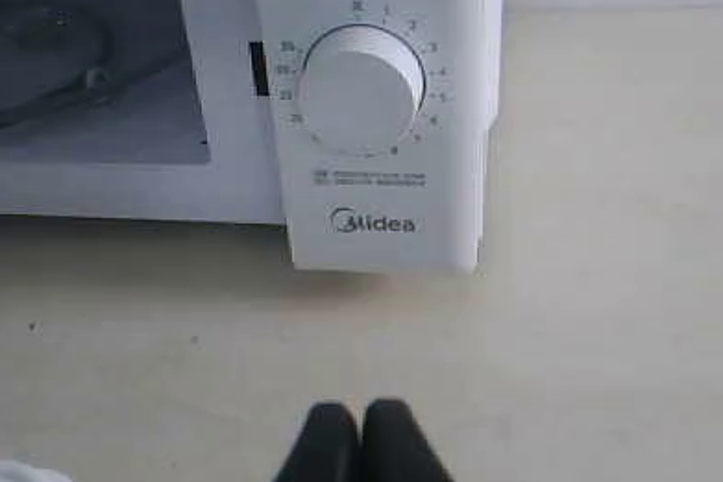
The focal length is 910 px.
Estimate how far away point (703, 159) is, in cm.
48.3
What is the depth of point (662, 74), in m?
0.564
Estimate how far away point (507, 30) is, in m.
0.634
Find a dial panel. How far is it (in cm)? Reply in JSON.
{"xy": [365, 93], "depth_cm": 32.3}
